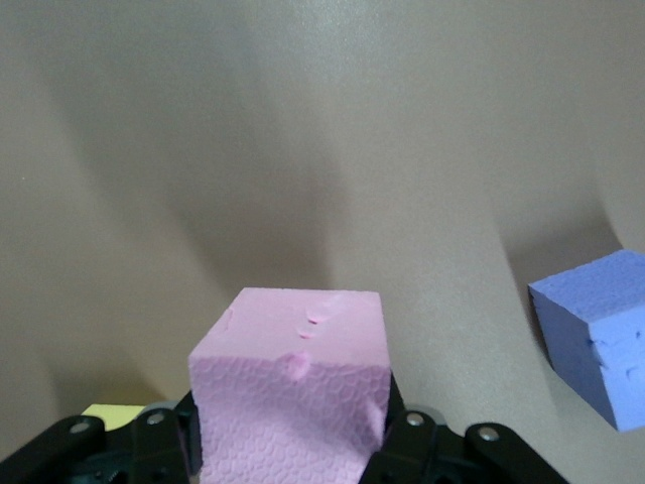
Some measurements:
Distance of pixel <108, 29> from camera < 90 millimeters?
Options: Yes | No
No

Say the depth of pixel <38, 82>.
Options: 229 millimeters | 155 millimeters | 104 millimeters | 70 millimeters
229 millimeters

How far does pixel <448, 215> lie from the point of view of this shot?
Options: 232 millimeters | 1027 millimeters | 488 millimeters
232 millimeters

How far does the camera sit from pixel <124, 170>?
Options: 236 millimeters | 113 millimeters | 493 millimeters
236 millimeters

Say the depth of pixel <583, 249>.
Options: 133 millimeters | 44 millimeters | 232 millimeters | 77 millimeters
232 millimeters

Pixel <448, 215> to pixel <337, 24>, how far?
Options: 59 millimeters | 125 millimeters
125 millimeters

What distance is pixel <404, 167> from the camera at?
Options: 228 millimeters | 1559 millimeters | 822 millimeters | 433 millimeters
228 millimeters

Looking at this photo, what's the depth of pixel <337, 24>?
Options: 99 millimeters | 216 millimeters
216 millimeters

